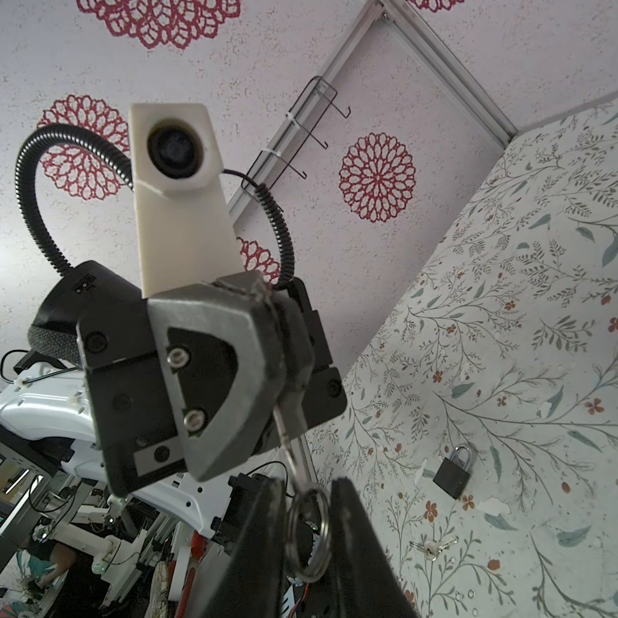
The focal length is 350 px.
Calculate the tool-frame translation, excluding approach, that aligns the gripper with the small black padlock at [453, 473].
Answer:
right: 154 mm, then down: 224 mm
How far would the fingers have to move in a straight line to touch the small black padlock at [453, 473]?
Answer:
approx. 328 mm
